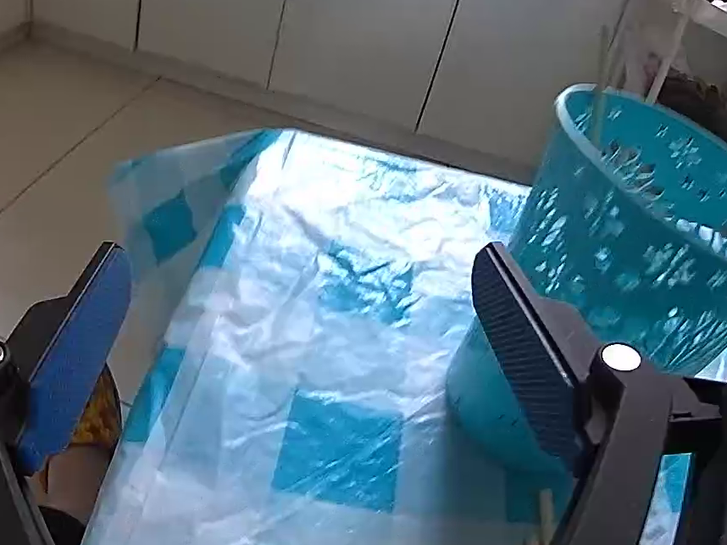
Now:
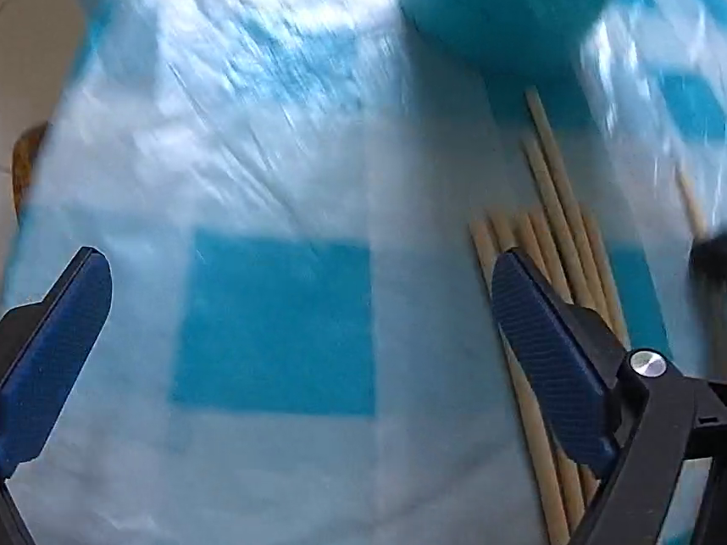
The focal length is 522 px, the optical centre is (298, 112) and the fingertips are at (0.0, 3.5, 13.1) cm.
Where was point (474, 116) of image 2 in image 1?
[489, 511]
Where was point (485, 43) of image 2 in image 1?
[512, 446]
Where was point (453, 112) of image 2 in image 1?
[471, 508]
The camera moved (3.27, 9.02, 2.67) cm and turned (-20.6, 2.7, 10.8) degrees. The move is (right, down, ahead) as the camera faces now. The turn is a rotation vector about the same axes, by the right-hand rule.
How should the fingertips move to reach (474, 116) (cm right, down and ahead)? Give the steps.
Match in image 1: (489, 511)
Lens distortion: too large to triangulate
Estimated depth ≈ 20.4 cm
Right of the camera ≈ 7.2 cm
Down from the camera ≈ 0.2 cm
From the fingertips = (right, down, depth) - fingertips = (7.2, 0.2, 20.4) - (0.0, 3.5, 13.1) = (7.2, -3.3, 7.3) cm
Between the fingers? no
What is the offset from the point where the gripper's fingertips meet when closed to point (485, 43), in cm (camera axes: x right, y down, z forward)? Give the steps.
Match in image 1: (512, 446)
Lens distortion: too large to triangulate
Estimated depth ≈ 21.7 cm
Right of the camera ≈ 8.2 cm
Down from the camera ≈ -3.0 cm
From the fingertips = (right, down, depth) - fingertips = (8.2, -3.0, 21.7) - (0.0, 3.5, 13.1) = (8.2, -6.5, 8.6) cm
Between the fingers? no
